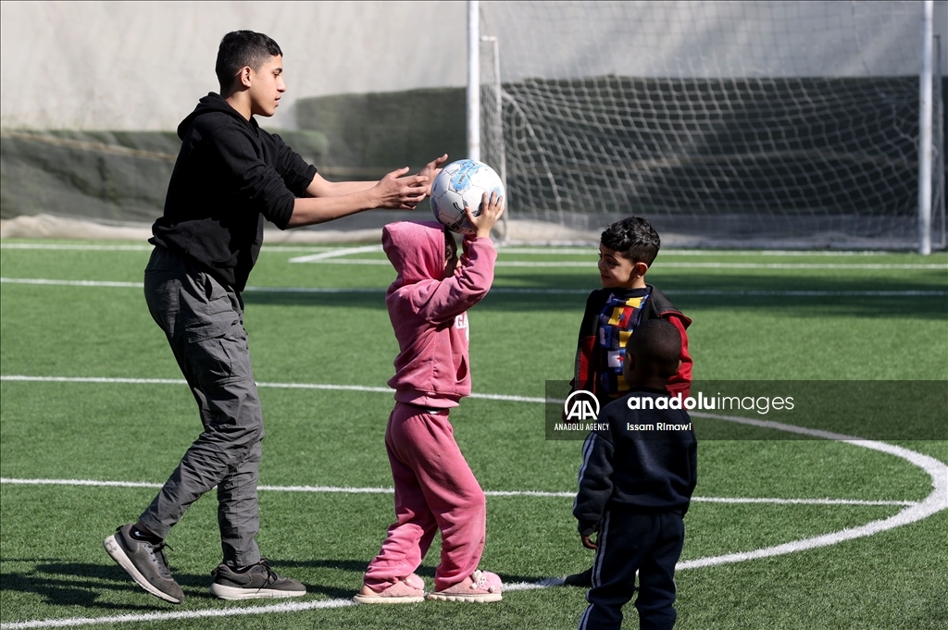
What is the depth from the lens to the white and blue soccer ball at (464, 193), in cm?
797.3
